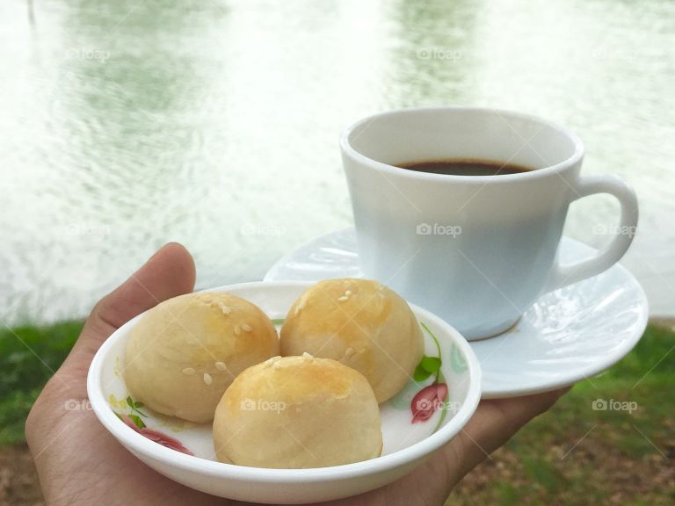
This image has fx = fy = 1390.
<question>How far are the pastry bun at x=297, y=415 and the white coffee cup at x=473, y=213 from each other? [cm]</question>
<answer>Roughly 9.4 cm</answer>
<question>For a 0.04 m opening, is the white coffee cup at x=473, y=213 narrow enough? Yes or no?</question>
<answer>No</answer>
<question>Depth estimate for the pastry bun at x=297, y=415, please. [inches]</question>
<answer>Roughly 14.9 in</answer>
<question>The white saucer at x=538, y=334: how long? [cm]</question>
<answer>Roughly 12.3 cm</answer>
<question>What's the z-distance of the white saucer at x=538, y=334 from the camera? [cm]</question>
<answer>Roughly 46.9 cm</answer>
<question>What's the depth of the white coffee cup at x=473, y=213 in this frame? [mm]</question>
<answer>Roughly 438 mm</answer>
